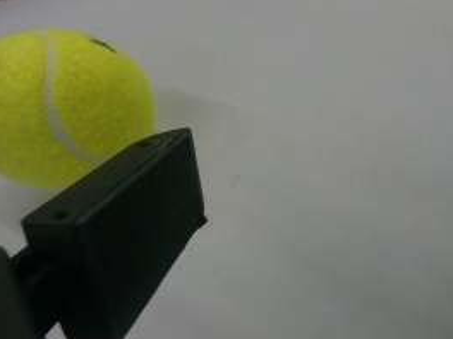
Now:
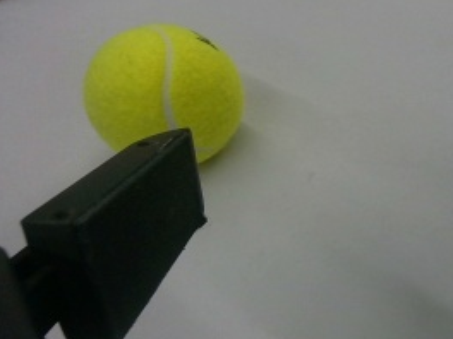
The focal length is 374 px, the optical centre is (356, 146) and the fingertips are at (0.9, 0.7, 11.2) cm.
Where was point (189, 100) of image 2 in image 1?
[78, 104]
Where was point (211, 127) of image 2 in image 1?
[112, 134]
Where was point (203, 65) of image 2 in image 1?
[94, 66]
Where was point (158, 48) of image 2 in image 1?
[36, 50]
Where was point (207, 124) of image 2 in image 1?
[105, 130]
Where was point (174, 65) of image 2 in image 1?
[56, 67]
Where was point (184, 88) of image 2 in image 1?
[70, 91]
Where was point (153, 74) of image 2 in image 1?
[30, 77]
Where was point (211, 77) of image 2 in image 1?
[106, 79]
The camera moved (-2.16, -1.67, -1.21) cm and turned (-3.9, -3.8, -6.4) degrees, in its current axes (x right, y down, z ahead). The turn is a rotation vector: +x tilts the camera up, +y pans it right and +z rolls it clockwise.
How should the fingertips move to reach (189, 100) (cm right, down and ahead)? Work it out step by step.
In image 1: (78, 104)
Lens distortion: small
Without the rotation = (78, 104) rotated by (3.9, 3.8, 6.4) degrees = (119, 52)
Disparity in x = 119 − 189 = -70 px
Pixels from centre = 119 − 356 = -237 px
Depth = (focal length × move right − pixels from centre × move ahead) ÷ disparity = (374 × (-2.16) − (-237) × (-1.21)) ÷ (-70) = (-807.84 − 286.77) ÷ (-70) = -1094.61 ÷ (-70) = 15.6 cm
Right of the camera = (x − centre x) × depth ÷ focal length = (189 − 356) × 15.6 ÷ 374 = -7.0 cm
Down from the camera = (y − centre y) × depth ÷ focal length = (100 − 146) × 15.6 ÷ 374 = -1.9 cm
Offset = (right, down, depth) − fingertips = (-7.0, -1.9, 15.6) − (0.9, 0.7, 11.2) = (-7.9, -2.6, 4.4) cm
Between the fingers? no
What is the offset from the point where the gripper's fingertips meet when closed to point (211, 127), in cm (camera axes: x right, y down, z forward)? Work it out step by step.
In image 1: (112, 134)
Lens distortion: small
Without the rotation = (112, 134) rotated by (3.9, 3.8, 6.4) degrees = (149, 84)
Disparity in x = 149 − 211 = -62 px
Pixels from centre = 149 − 356 = -207 px
Depth = (focal length × move right − pixels from centre × move ahead) ÷ disparity = (374 × (-2.16) − (-207) × (-1.21)) ÷ (-62) = (-807.84 − 250.47) ÷ (-62) = -1058.31 ÷ (-62) = 17.1 cm
Right of the camera = (x − centre x) × depth ÷ focal length = (211 − 356) × 17.1 ÷ 374 = -6.6 cm
Down from the camera = (y − centre y) × depth ÷ focal length = (127 − 146) × 17.1 ÷ 374 = -0.9 cm
Offset = (right, down, depth) − fingertips = (-6.6, -0.9, 17.1) − (0.9, 0.7, 11.2) = (-7.5, -1.6, 5.9) cm
Between the fingers? no
